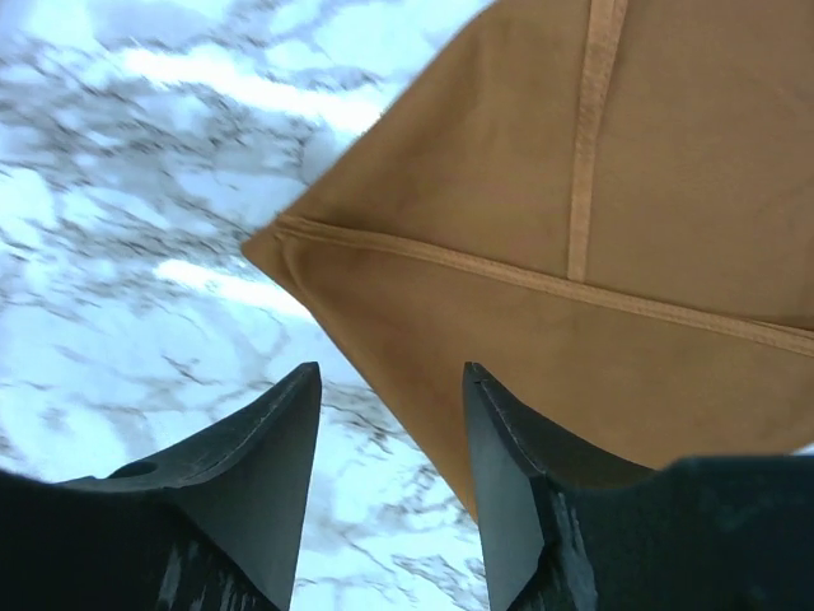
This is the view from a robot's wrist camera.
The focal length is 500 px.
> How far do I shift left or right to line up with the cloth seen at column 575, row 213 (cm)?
7.9 centimeters right.
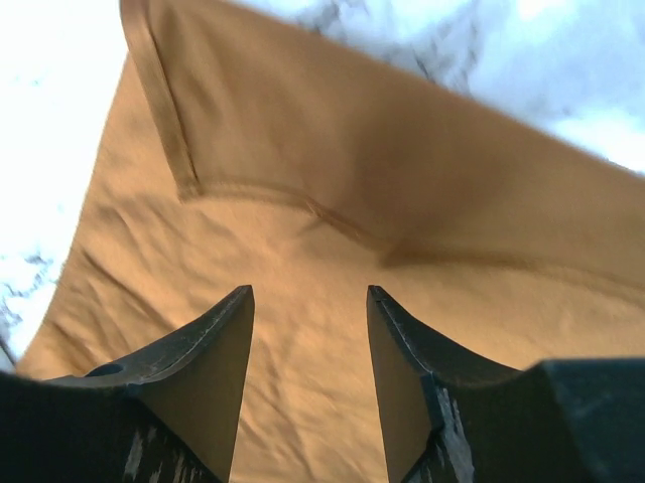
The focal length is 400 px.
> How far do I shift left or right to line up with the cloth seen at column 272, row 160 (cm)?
1.4 centimeters left.
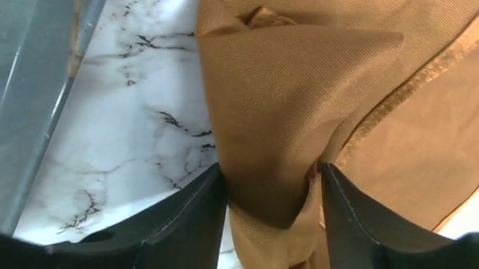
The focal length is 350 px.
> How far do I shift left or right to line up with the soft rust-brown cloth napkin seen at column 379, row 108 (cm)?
5.2 centimeters right.
